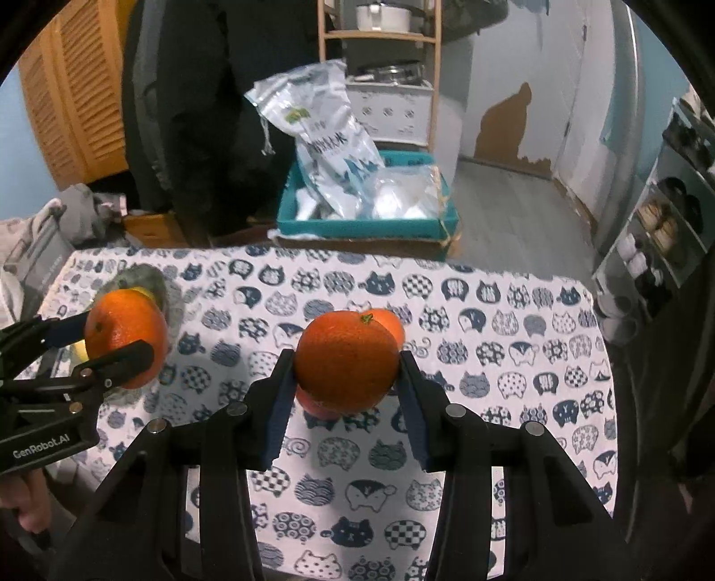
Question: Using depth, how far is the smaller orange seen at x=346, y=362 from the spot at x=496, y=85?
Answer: 1.626 m

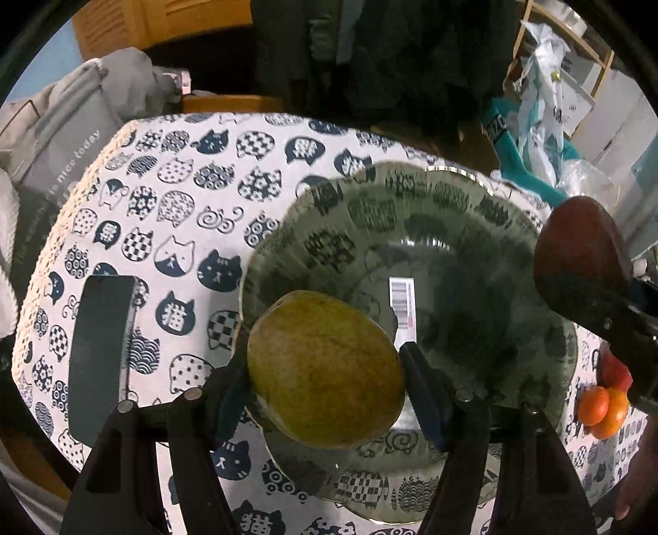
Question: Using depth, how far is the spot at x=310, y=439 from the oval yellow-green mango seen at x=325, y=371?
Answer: 0.030 m

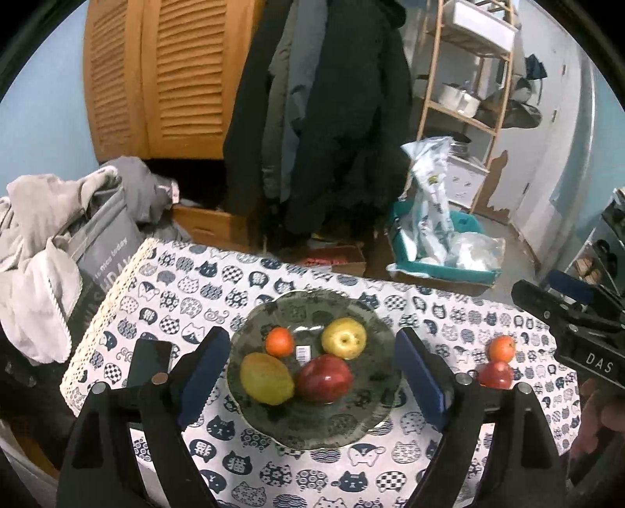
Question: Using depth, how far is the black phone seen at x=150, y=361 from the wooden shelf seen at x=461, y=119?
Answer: 1.012 m

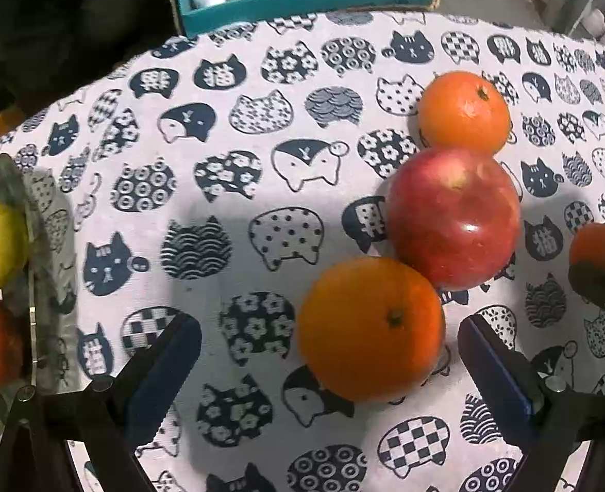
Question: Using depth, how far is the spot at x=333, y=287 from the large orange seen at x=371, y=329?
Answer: 0.023 m

